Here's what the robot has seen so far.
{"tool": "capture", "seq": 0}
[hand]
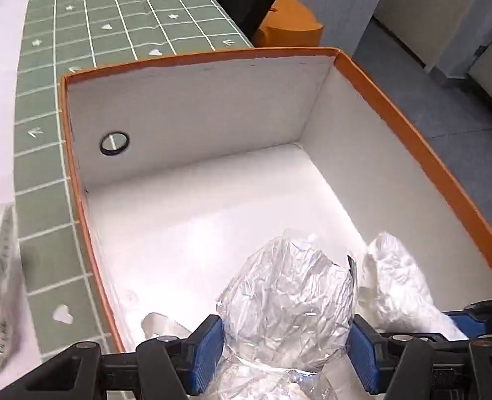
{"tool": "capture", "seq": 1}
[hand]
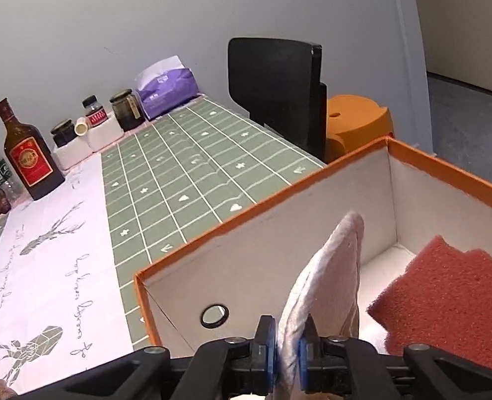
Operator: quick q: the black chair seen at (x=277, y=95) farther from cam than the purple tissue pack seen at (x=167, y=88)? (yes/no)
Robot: No.
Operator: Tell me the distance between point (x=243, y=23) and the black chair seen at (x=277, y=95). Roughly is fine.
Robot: Estimated: 463 millimeters.
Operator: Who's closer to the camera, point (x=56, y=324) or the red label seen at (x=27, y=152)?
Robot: That's point (x=56, y=324).
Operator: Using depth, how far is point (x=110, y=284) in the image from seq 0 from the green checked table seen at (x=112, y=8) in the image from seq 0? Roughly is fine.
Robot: It's about 428 millimeters.
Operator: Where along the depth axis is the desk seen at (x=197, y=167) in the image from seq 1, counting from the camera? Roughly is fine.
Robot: Somewhere near 598 millimeters.
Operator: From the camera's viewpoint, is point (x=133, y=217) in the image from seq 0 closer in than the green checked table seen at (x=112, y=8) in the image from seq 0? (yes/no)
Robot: Yes.
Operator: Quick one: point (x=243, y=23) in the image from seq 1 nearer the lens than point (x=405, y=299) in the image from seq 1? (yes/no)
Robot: No.
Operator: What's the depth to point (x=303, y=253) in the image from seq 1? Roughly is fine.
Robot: About 280 millimeters from the camera.
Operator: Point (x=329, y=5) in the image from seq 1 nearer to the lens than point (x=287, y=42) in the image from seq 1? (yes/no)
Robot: No.
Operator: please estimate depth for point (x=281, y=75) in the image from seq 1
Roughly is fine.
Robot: I'd say 634 millimeters.
